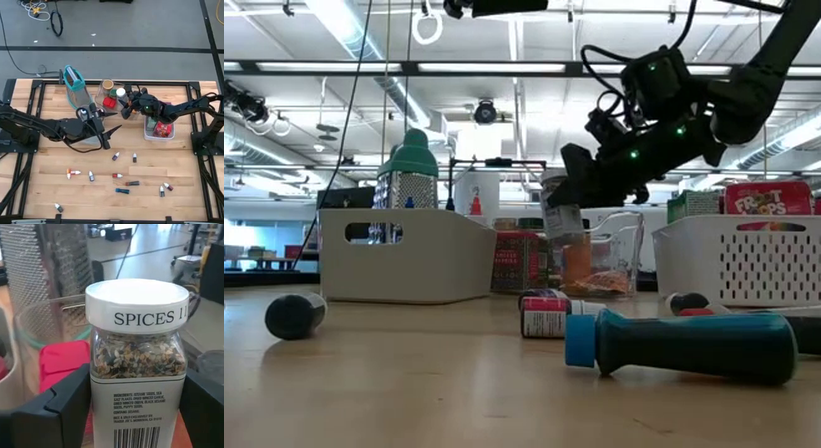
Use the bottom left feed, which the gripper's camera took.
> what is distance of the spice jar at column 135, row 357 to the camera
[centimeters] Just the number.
7.7
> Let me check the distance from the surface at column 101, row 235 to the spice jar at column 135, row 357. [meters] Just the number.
4.591
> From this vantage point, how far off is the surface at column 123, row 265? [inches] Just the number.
121.0
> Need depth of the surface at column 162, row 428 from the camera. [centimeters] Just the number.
9.2
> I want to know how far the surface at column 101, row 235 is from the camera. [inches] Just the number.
164.2
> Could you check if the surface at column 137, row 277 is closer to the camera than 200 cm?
no
